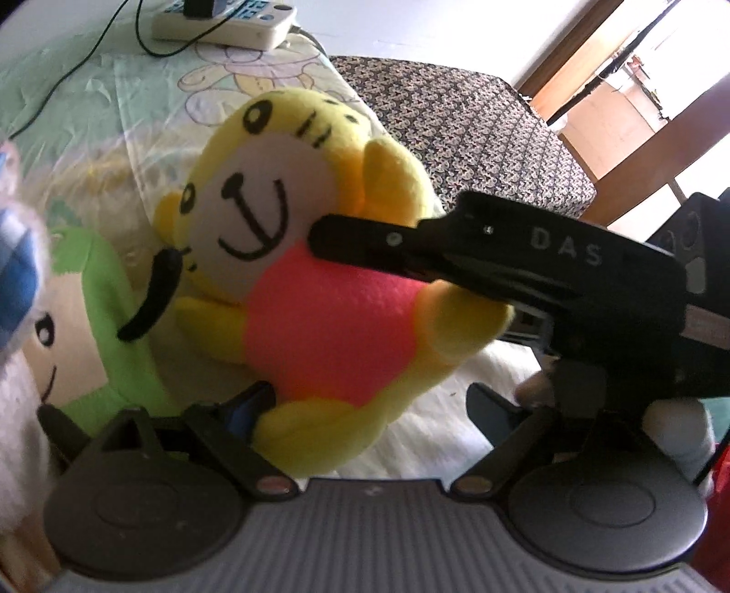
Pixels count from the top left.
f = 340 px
farther from viewpoint pixel (395, 460) vs pixel (239, 466) = pixel (395, 460)
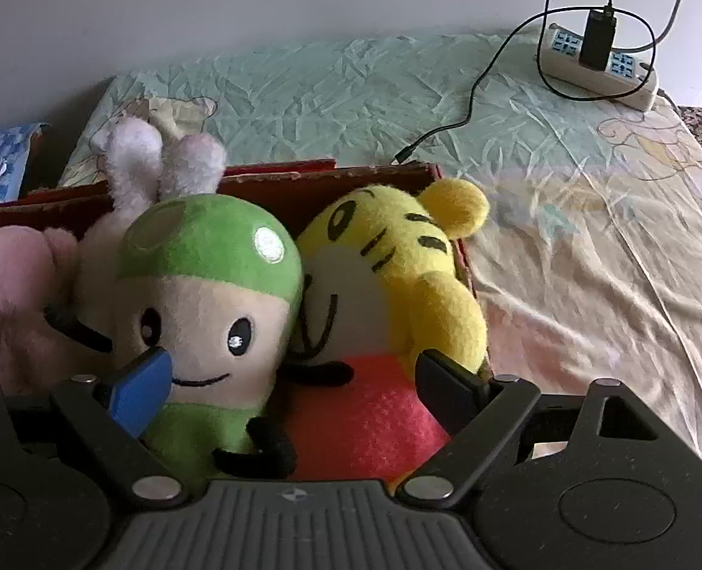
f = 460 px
farther from viewpoint pixel (684, 127) vs pixel (145, 280) = pixel (684, 127)
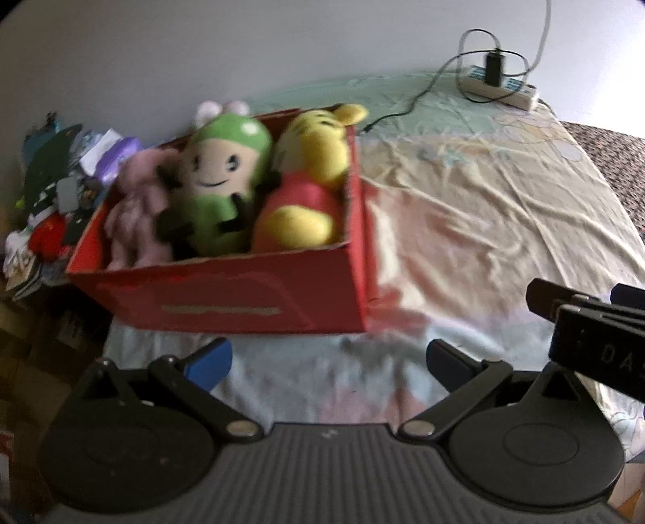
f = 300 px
farther from viewpoint pixel (200, 491) vs pixel (327, 179) = pixel (327, 179)
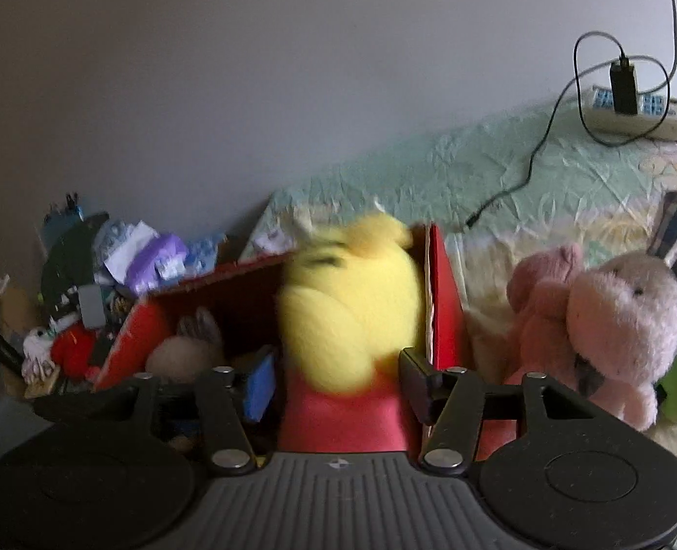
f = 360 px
farther from viewpoint pixel (82, 297) vs pixel (470, 174) = pixel (82, 297)
